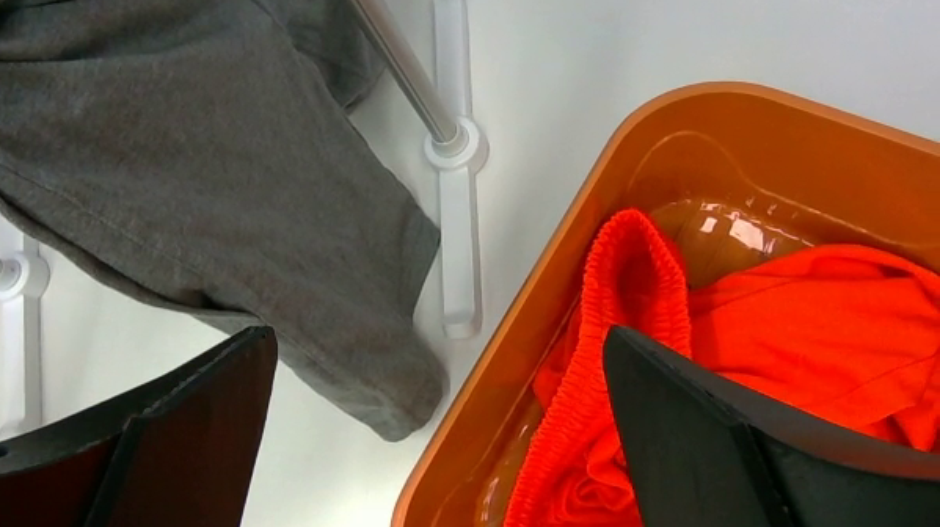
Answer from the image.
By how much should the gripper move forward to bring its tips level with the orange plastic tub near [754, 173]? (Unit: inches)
Approx. 9.8 in

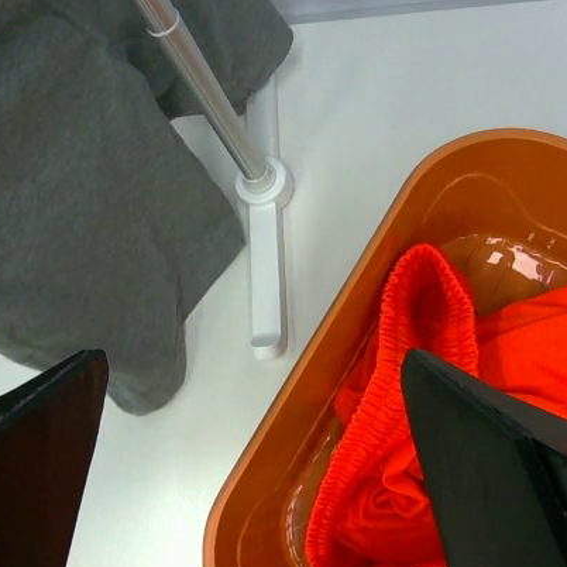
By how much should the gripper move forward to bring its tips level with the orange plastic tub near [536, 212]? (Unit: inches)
Approx. 9.7 in

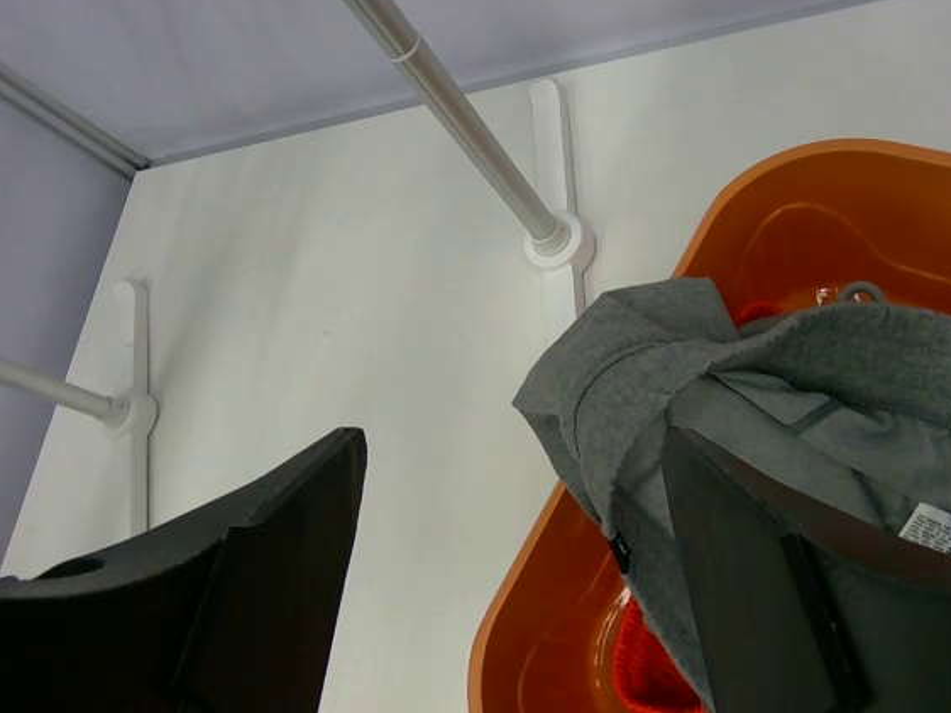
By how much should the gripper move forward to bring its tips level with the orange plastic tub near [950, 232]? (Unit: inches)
Approx. 8.1 in

